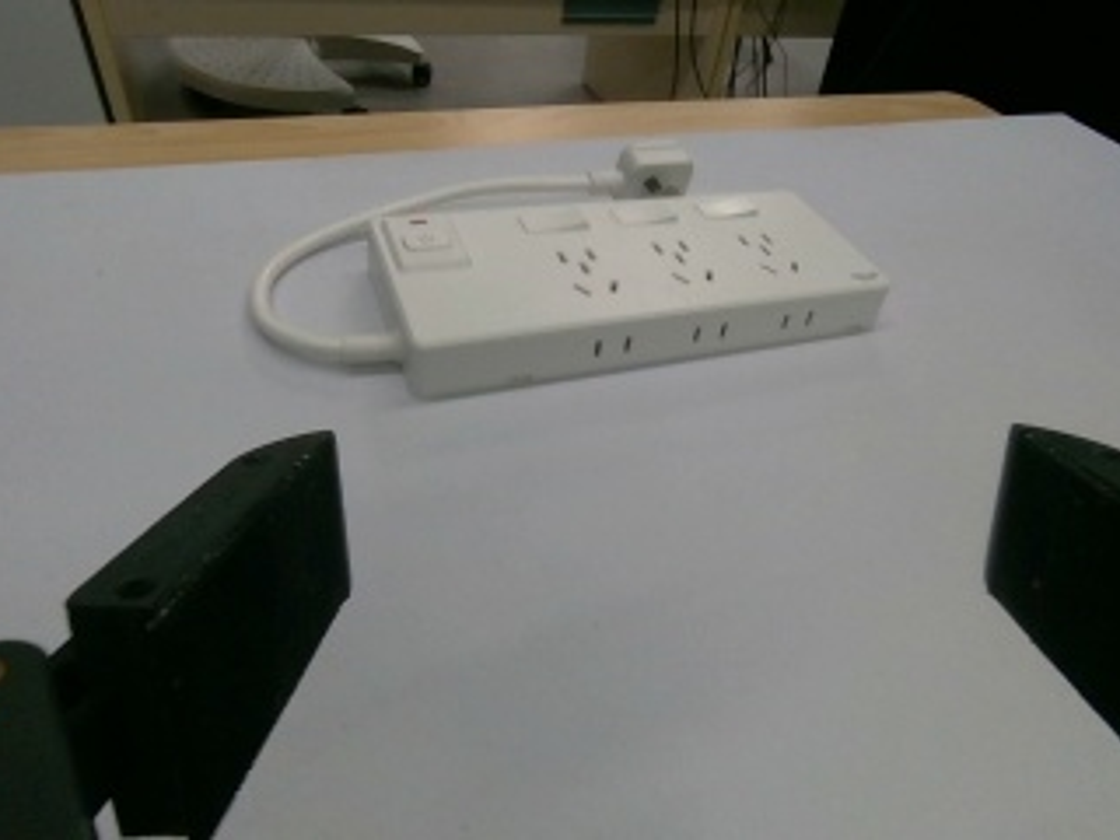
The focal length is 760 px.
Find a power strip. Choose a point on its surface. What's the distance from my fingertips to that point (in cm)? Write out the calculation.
Where the fingertips would meet: at (650, 470), depth: about 11.4 cm
Power strip: at (631, 288), depth: about 30.3 cm
Forward = object depth - fingertip depth = 30.3 - 11.4 = 18.9 cm
Right of the fingertips: about 0.9 cm
Down from the fingertips: about -6.0 cm
Straight-line distance = sqrt(forward^2 + right^2 + down^2) = sqrt(18.9^2 + 0.9^2 + (-6.0)^2) = 19.8 cm
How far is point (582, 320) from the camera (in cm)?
28.4
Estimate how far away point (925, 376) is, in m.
0.333
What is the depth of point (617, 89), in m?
2.038
